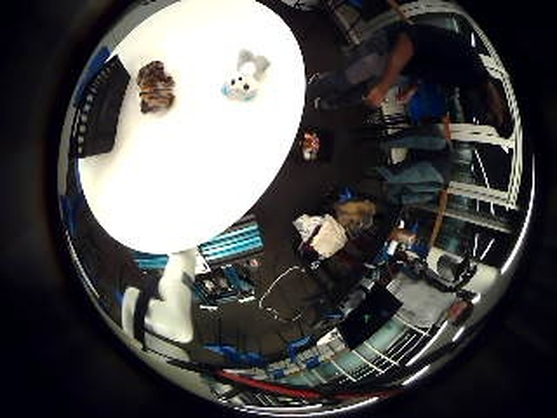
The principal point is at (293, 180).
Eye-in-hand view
1. The spot at (225, 182) is how far from the camera?
It's about 12.8 inches away.
2. Along the viewing direction, how far away is the spot at (289, 103)?
14.5 inches from the camera.
3. Is the spot at (385, 187) further away from the camera than the spot at (220, 218)? Reply YES or NO.
YES.
4. Find the distance between the spot at (303, 256) and the camera.
It's 44.2 inches away.
5. Not the pixel distance, the real one: how far is the spot at (220, 218) from the spot at (385, 187)?
They're about 99.2 inches apart.
